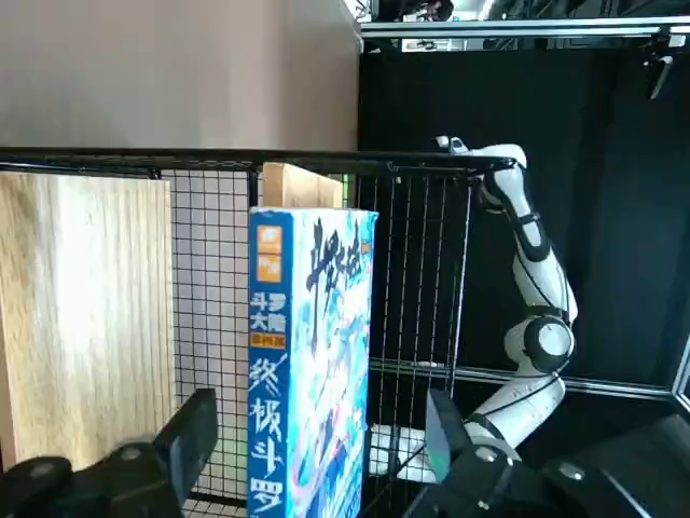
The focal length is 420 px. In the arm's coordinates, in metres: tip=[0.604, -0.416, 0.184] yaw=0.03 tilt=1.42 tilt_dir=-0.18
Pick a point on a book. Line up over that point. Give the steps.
Book: at (309, 254)
Going straight down, the gripper lands at: (308, 399)
Gap right in the image ≈ 0.009 m
Gap up in the image ≈ 0.055 m
Image right, in the arm's axes = (cos(yaw), sin(yaw)) = (cos(0.03), sin(0.03)) = (1.000, 0.030)
Image up, in the arm's axes = (-sin(yaw), cos(yaw)) = (-0.030, 1.000)
Move = gap right · image right + gap up · image up = 0.009 · (1.000, 0.030) + 0.055 · (-0.030, 1.000) = (0.007, 0.055) m
Target = tip + move = (0.604, -0.416) + (0.007, 0.055) = (0.611, -0.361) m
Distance to move = √(0.007² + 0.055²) = 0.055 m
Lined up before the move (within 0.02 m)? 0.055 ≥ 0.02, so no
